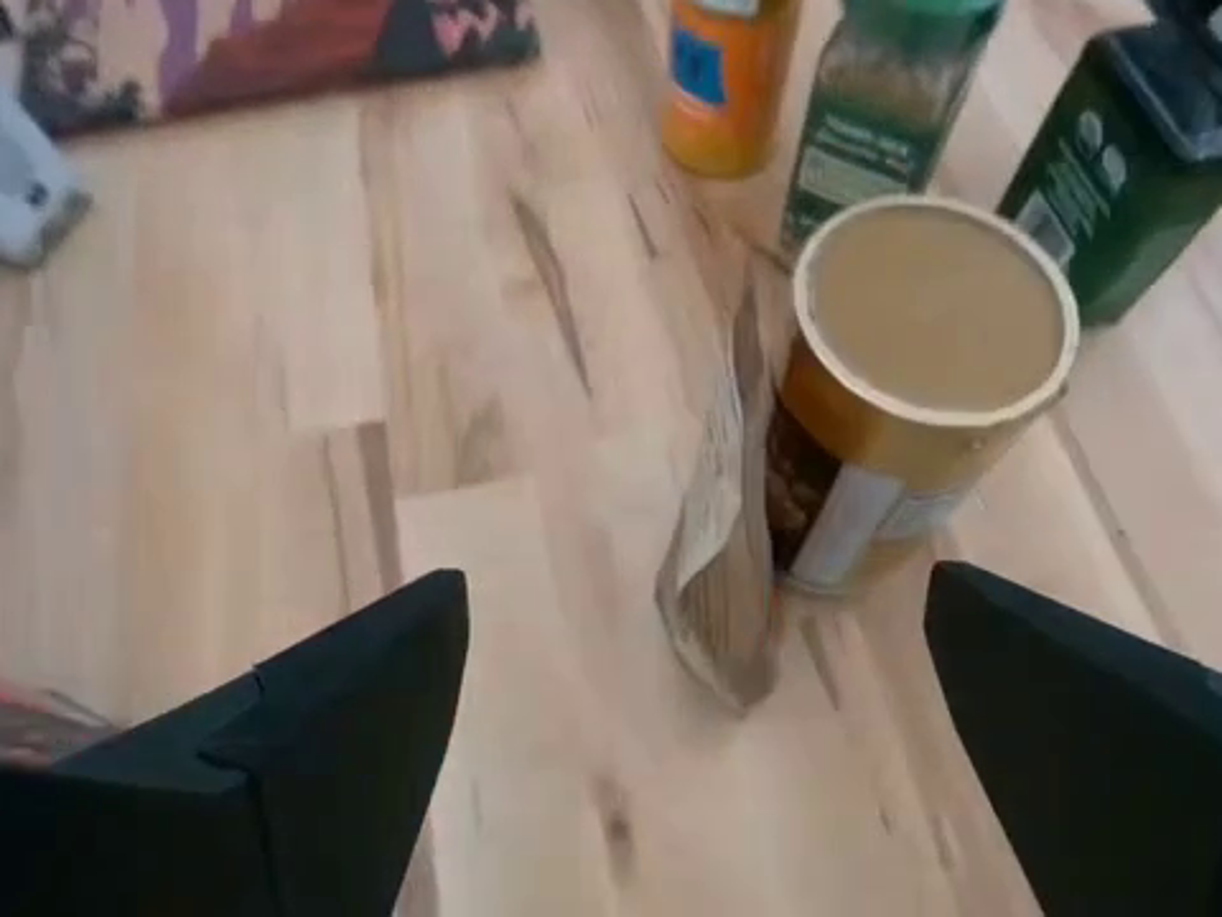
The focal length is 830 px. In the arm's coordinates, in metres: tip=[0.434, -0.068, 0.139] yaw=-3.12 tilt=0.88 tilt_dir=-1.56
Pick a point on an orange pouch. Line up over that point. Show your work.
Orange pouch: pixel (719, 548)
Spot straight below the gripper: (663, 786)
Error right in the picture: about 0.010 m
Error up in the picture: about 0.033 m
Picture right, in the arm's axes = (cos(yaw), sin(yaw)) = (cos(-3.12), sin(-3.12)) = (-1.000, -0.022)
Picture up, in the arm's axes = (-sin(yaw), cos(yaw)) = (0.022, -1.000)
Move = error right * picture right + error up * picture up = 0.010 * (-1.000, -0.022) + 0.033 * (0.022, -1.000) = (-0.009, -0.033) m
New position = tip + move = (0.434, -0.068) + (-0.009, -0.033) = (0.425, -0.101) m
Length of the move = sqrt((-0.009)^2 + (-0.033)^2) = 0.034 m
Already lined up (within 0.02 m)? 0.034 >= 0.02, so no
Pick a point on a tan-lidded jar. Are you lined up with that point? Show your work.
Tan-lidded jar: pixel (927, 383)
Spot straight below the gripper: (663, 786)
Error right in the picture: about 0.048 m
Error up in the picture: about 0.056 m
Picture right, in the arm's axes = (cos(yaw), sin(yaw)) = (cos(-3.12), sin(-3.12)) = (-1.000, -0.022)
Picture up, in the arm's axes = (-sin(yaw), cos(yaw)) = (0.022, -1.000)
Move = error right * picture right + error up * picture up = 0.048 * (-1.000, -0.022) + 0.056 * (0.022, -1.000) = (-0.047, -0.057) m
New position = tip + move = (0.434, -0.068) + (-0.047, -0.057) = (0.387, -0.125) m
Length of the move = sqrt((-0.047)^2 + (-0.057)^2) = 0.074 m
Lined up (within 0.02 m)? 0.074 >= 0.02, so no
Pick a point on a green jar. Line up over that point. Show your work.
Green jar: pixel (889, 115)
Spot straight below the gripper: (663, 786)
Error right in the picture: about 0.069 m
Error up in the picture: about 0.174 m
Picture right, in the arm's axes = (cos(yaw), sin(yaw)) = (cos(-3.12), sin(-3.12)) = (-1.000, -0.022)
Picture up, in the arm's axes = (-sin(yaw), cos(yaw)) = (0.022, -1.000)
Move = error right * picture right + error up * picture up = 0.069 * (-1.000, -0.022) + 0.174 * (0.022, -1.000) = (-0.065, -0.176) m
New position = tip + move = (0.434, -0.068) + (-0.065, -0.176) = (0.369, -0.244) m
Length of the move = sqrt((-0.065)^2 + (-0.176)^2) = 0.188 m
Already lined up (within 0.02 m)? 0.188 >= 0.02, so no
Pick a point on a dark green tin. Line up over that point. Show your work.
Dark green tin: pixel (1131, 154)
Spot straight below the gripper: (663, 786)
Error right in the picture: about 0.140 m
Error up in the picture: about 0.162 m
Picture right, in the arm's axes = (cos(yaw), sin(yaw)) = (cos(-3.12), sin(-3.12)) = (-1.000, -0.022)
Picture up, in the arm's axes = (-sin(yaw), cos(yaw)) = (0.022, -1.000)
Move = error right * picture right + error up * picture up = 0.140 * (-1.000, -0.022) + 0.162 * (0.022, -1.000) = (-0.136, -0.165) m
New position = tip + move = (0.434, -0.068) + (-0.136, -0.165) = (0.298, -0.233) m
Length of the move = sqrt((-0.136)^2 + (-0.165)^2) = 0.214 m
Already lined up (within 0.02 m)? 0.214 >= 0.02, so no
